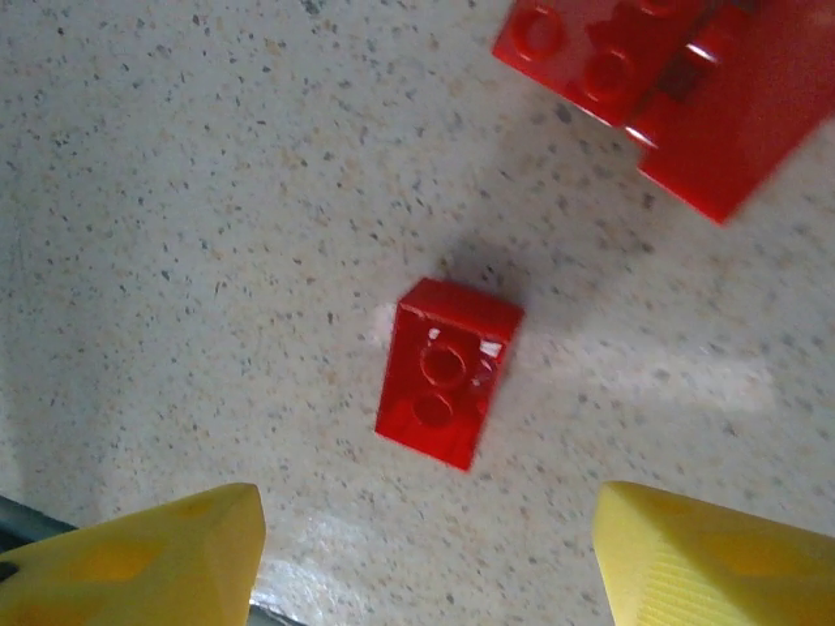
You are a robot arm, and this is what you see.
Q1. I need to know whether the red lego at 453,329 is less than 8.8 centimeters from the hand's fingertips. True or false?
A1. true

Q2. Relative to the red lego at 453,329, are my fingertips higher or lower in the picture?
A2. lower

